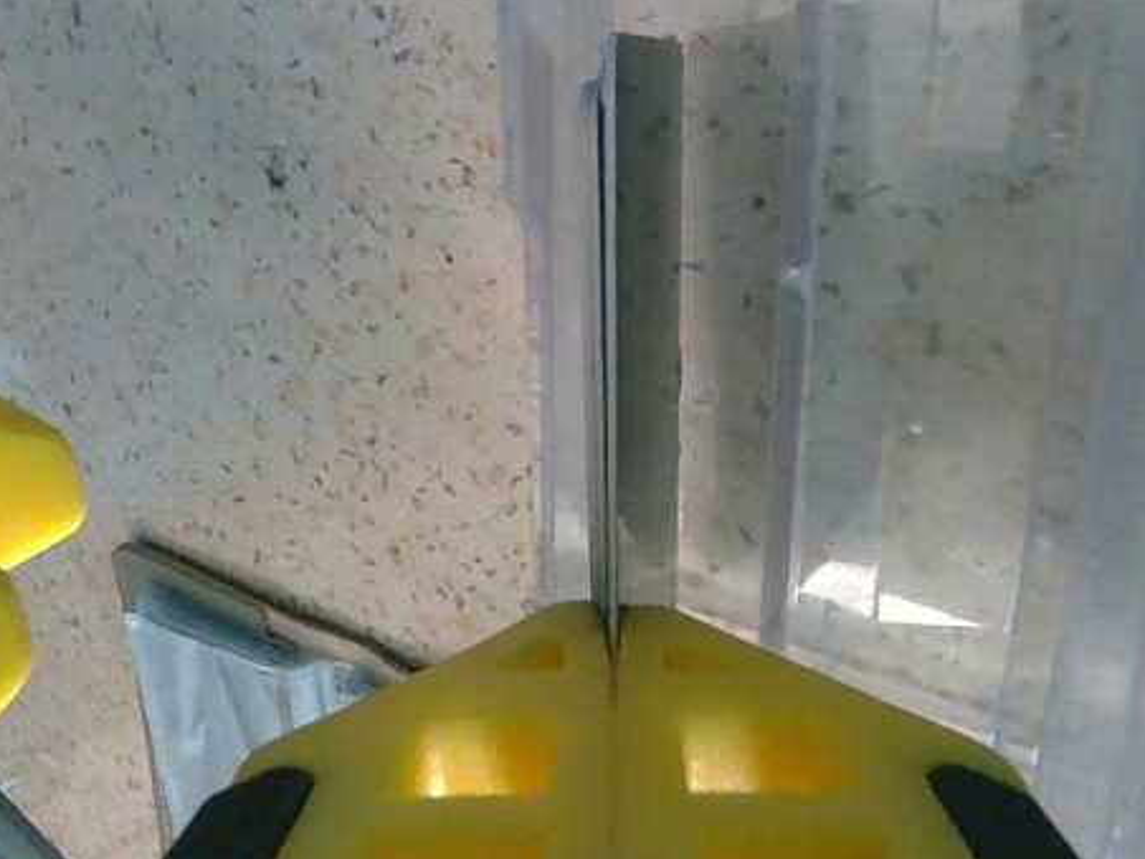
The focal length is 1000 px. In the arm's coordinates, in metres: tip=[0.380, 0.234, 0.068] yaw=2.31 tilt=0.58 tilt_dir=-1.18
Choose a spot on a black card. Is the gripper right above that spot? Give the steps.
Black card: at (604, 330)
Going straight down, the gripper lands at: (826, 440)
Error right in the picture ≈ -0.006 m
Error up in the picture ≈ 0.029 m
Picture right, in the arm's axes = (cos(yaw), sin(yaw)) = (cos(2.31), sin(2.31)) = (-0.674, 0.739)
Picture up, in the arm's axes = (-sin(yaw), cos(yaw)) = (-0.739, -0.674)
Move = error right × picture right + error up × picture up = -0.006 × (-0.674, 0.739) + 0.029 × (-0.739, -0.674) = (-0.017, -0.024) m
Target = tip + move = (0.380, 0.234) + (-0.017, -0.024) = (0.363, 0.210) m
Length of the move = √((-0.017)² + (-0.024)²) = 0.029 m
Lined up (within 0.02 m)? 0.029 ≥ 0.02, so no
